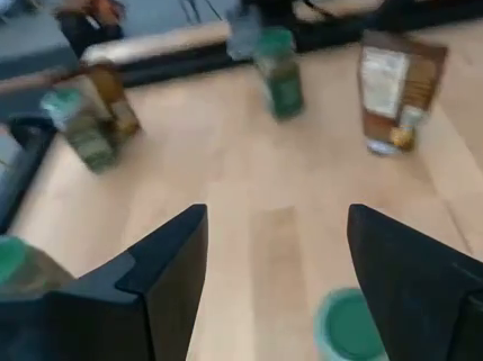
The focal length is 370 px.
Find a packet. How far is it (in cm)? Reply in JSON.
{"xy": [402, 62], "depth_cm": 34.0}
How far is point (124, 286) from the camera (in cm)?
6.1
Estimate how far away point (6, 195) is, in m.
0.463
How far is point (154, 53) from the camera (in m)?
0.643
